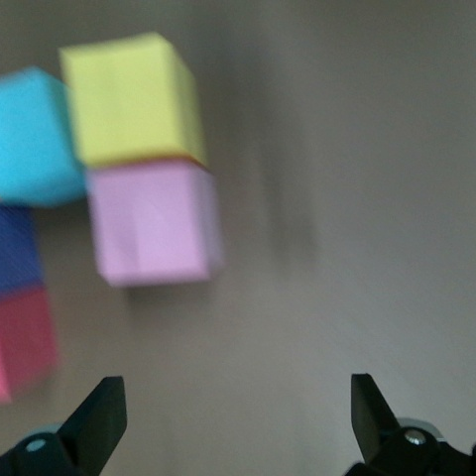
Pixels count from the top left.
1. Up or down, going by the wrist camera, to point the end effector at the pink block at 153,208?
up
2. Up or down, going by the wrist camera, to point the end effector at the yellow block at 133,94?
up
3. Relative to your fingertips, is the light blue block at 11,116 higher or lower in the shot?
higher
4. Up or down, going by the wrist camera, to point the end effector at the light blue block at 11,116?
up
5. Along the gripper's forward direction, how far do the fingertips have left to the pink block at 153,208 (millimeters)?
58
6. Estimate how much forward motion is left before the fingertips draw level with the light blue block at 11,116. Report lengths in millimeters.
71
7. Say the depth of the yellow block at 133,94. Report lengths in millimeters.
213
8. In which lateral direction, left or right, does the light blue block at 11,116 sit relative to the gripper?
left
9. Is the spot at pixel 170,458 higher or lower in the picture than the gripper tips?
lower
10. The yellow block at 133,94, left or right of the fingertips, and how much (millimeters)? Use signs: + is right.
-62
